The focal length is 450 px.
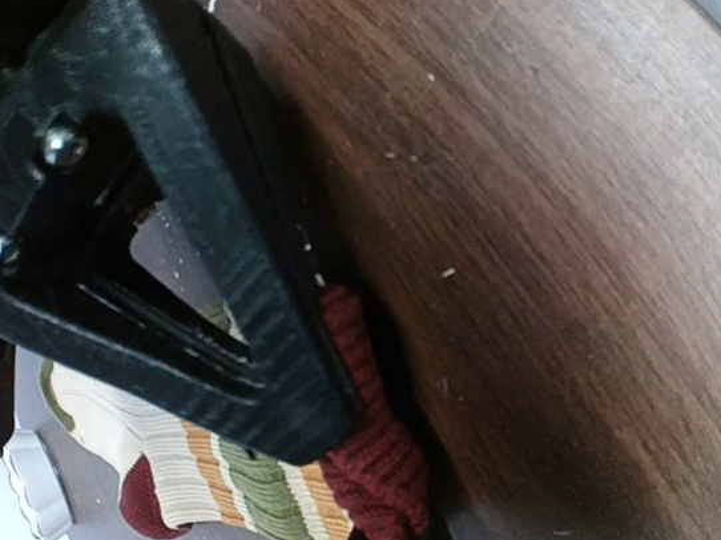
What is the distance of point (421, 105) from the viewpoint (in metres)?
0.092

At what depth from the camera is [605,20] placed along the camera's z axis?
0.067 meters

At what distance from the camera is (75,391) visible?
0.211 meters

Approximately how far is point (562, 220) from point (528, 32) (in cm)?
3.9

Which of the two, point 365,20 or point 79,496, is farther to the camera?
point 79,496

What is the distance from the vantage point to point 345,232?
4.23 inches

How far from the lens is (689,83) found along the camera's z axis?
0.060 m

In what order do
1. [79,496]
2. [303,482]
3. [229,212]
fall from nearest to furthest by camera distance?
[229,212]
[303,482]
[79,496]

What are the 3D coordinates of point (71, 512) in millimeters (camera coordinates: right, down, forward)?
(-309, 247, 356)

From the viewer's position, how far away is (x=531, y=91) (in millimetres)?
78

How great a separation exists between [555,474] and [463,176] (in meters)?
0.066

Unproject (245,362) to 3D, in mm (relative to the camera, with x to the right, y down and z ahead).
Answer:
(-21, 17, 79)

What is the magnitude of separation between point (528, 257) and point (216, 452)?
4.83 inches

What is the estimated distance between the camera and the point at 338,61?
10.4 centimetres

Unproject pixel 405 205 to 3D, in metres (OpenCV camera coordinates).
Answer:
(0.010, -0.014, 0.097)

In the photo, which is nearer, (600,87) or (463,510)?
(600,87)

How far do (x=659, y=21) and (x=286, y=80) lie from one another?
92mm

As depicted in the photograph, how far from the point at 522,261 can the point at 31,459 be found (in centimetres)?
48.5

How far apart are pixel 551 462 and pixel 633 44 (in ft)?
0.280

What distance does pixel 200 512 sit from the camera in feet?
0.500

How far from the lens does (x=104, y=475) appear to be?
9.78 inches

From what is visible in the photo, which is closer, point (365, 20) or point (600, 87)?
point (600, 87)

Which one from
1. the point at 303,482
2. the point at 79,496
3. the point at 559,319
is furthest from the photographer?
the point at 79,496
